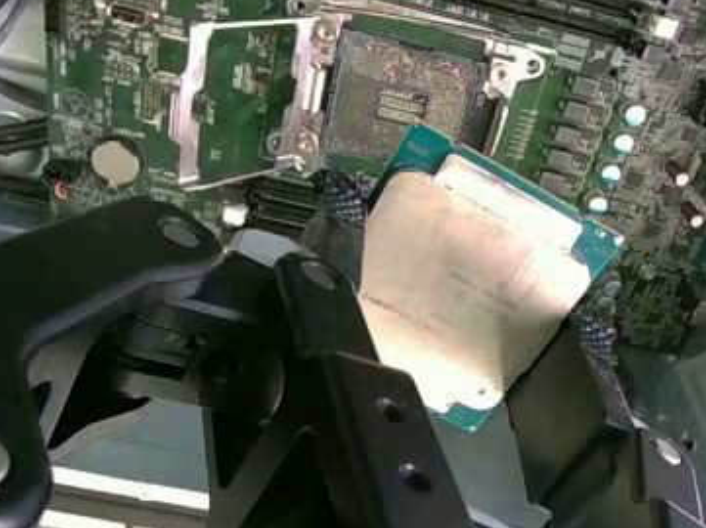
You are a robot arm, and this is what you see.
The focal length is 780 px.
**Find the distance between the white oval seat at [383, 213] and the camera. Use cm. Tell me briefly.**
I can't tell, because I don't see any white oval seat.

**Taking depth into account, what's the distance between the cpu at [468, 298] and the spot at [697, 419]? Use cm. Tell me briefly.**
The distance is about 19.8 centimetres.

